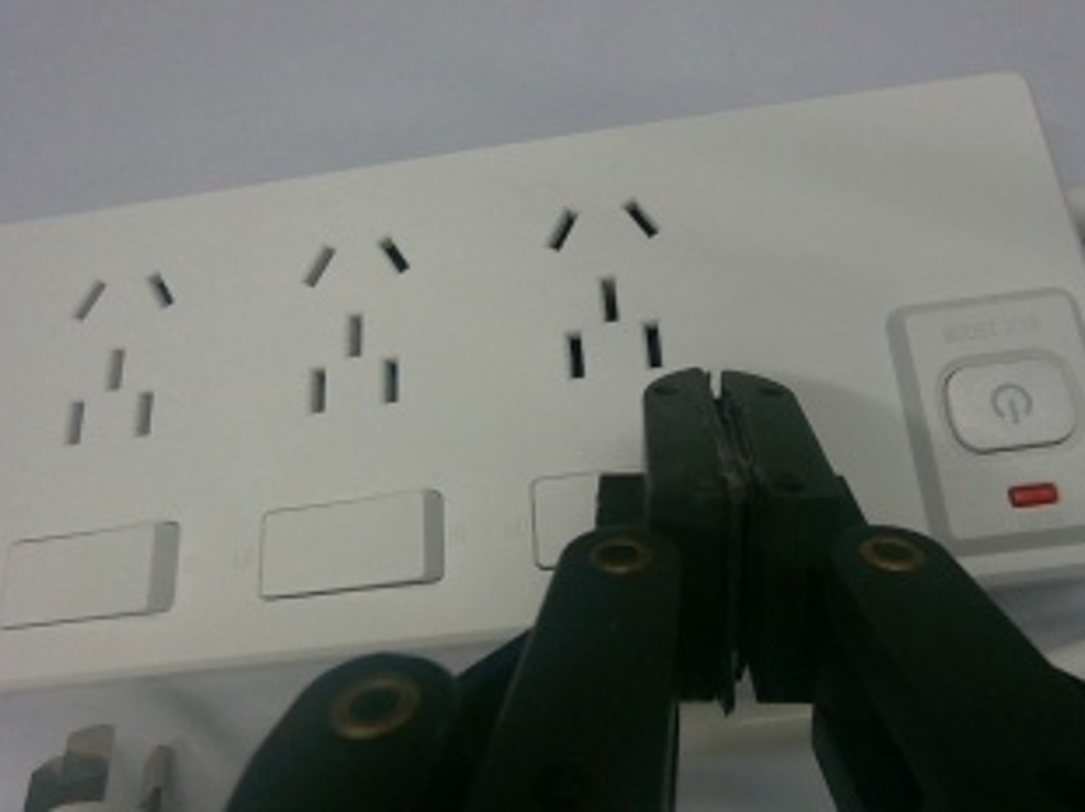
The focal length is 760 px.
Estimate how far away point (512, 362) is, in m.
0.125
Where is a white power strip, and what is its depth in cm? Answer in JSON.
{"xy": [274, 418], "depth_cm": 12.6}
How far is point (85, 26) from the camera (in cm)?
19.4
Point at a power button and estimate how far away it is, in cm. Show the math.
Location: (1009, 400)
Opposite edges: (951, 414), (1068, 395)
Size in the image = sqrt((1068 - 951)^2 + (414 - 395)^2) = 119 px
True size ≈ 1.7 cm
Distance = focal length * true size / size in the image = 760 * 1.7 / 119 = 10.9 cm
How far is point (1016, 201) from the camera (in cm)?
12.3
